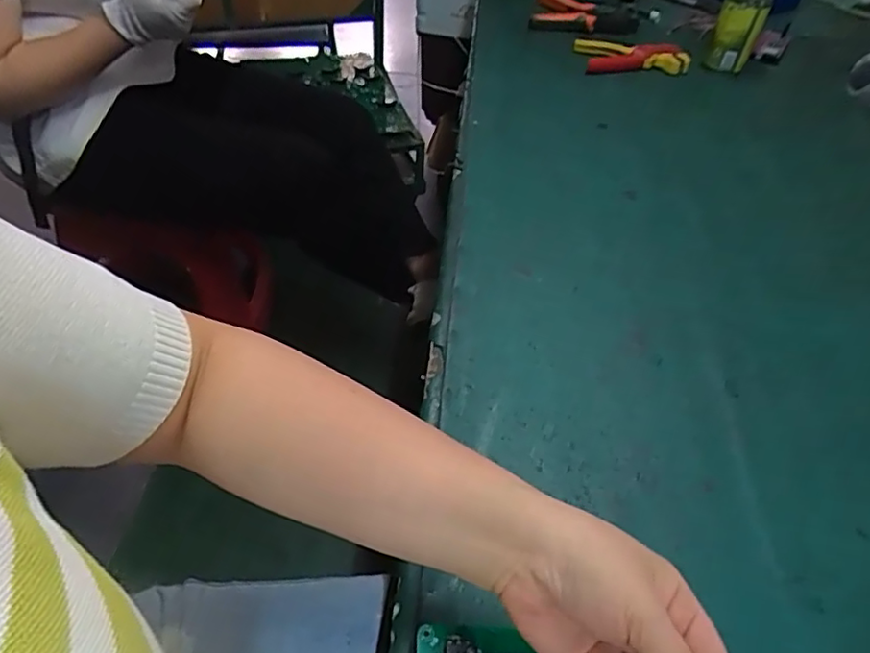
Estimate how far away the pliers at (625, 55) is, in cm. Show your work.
Edges: (575, 52), (691, 58)
Real span across the line of sight ≈ 18.2 cm
Span in the image = √((691 − 575)² + (58 − 52)²) = 116 px
Focal length ≈ 590 px
Depth = focal length × real span ÷ span in the image = 590 × 18.2 ÷ 116 = 92.6 cm
